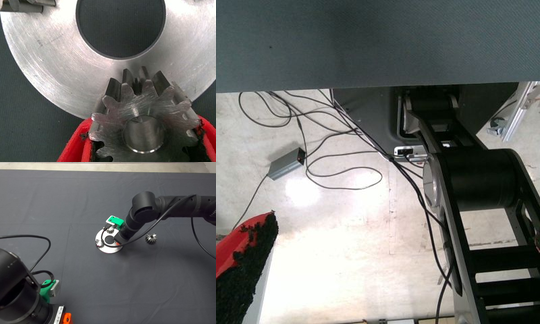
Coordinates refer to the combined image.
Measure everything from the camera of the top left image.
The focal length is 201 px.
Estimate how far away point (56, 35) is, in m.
0.117
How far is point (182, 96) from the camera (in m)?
0.074
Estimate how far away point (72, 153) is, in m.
0.070
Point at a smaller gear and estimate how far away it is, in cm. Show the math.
Location: (145, 135)
Opposite edges: (102, 103), (185, 146)
Size in the image = sqrt((185 - 102)^2 + (146 - 103)^2) = 93 px
Physical size: about 3.5 cm
Depth = focal length * physical size / size in the image = 201 * 3.5 / 93 = 7.6 cm
